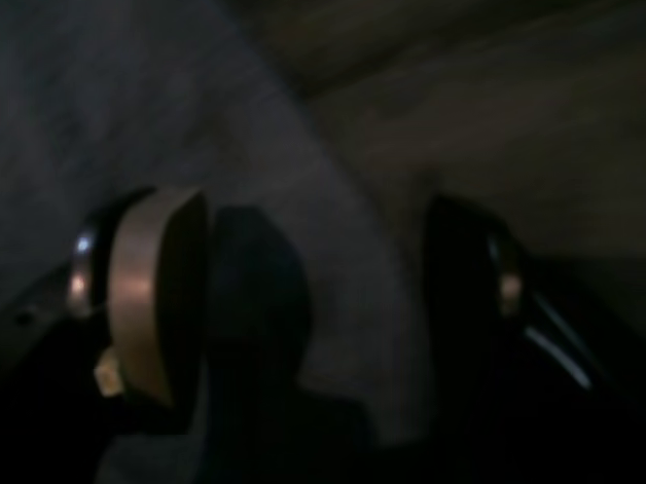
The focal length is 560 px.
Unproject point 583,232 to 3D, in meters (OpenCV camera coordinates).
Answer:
(0.052, -0.002, 0.115)

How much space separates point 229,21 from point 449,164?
0.062m

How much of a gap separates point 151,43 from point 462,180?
0.265 ft

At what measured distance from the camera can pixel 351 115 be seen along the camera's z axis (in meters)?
0.127

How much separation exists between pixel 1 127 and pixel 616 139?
14.1 centimetres

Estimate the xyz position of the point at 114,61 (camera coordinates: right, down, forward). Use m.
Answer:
(-0.051, -0.044, 0.140)

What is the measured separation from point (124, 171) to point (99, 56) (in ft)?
0.111

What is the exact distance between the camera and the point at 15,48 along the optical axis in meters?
0.148

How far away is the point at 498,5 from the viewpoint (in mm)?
120

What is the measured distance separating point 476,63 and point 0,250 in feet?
0.389

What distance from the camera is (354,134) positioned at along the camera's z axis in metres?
0.124

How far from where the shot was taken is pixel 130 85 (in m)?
0.136

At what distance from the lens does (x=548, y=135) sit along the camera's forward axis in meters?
0.117

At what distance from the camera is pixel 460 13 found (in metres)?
0.121

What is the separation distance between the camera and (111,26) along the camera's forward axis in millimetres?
142

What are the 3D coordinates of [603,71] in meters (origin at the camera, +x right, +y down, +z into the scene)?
(0.055, -0.033, 0.115)

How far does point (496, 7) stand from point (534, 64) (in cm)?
1.4

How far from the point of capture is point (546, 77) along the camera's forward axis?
0.118 m
